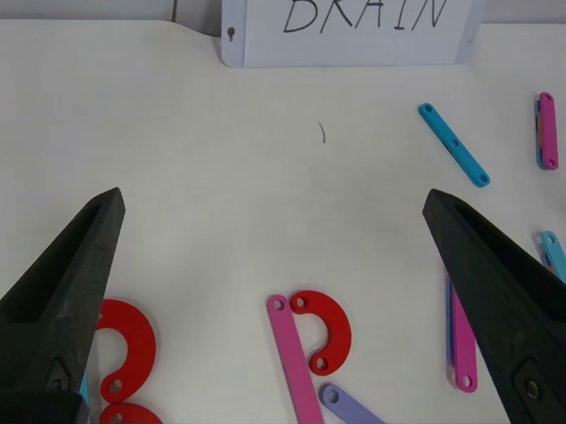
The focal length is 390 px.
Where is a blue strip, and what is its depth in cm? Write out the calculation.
Pixel: (478, 176)
Edges: (421, 105), (485, 185)
Apparent span = sqrt((485 - 421)^2 + (185 - 105)^2) = 102 px
Actual span: about 11.6 cm
Depth = focal length * actual span / apparent span = 390 * 11.6 / 102 = 44.4 cm
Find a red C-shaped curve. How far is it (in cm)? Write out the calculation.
Pixel: (122, 317)
Edges: (123, 302), (129, 395)
Apparent span = sqrt((129 - 123)^2 + (395 - 302)^2) = 93 px
Actual span: about 6.4 cm
Depth = focal length * actual span / apparent span = 390 * 6.4 / 93 = 26.8 cm
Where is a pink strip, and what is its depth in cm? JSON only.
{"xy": [279, 308], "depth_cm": 32.3}
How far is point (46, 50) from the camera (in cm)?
37.1
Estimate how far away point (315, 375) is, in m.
0.31
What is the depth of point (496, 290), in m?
0.09
